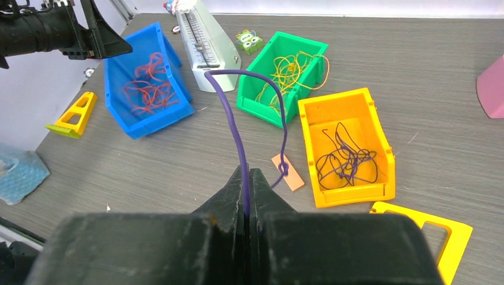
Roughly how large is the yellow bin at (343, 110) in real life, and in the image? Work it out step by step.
Physical span ≈ 18.2 cm
Opposite edges: (339, 93), (358, 202)
Apparent span = √((358 − 339)² + (202 − 93)²) = 111 px
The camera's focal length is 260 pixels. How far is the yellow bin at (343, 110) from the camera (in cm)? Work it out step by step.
Distance = focal length × physical span ÷ apparent span = 260 × 18.2 ÷ 111 = 42.6 cm
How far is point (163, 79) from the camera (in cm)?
67.7
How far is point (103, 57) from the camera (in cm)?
45.7
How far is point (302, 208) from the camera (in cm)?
44.3
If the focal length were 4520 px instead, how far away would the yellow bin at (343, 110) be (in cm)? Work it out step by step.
Distance = focal length × physical span ÷ apparent span = 4520 × 18.2 ÷ 111 = 741.1 cm
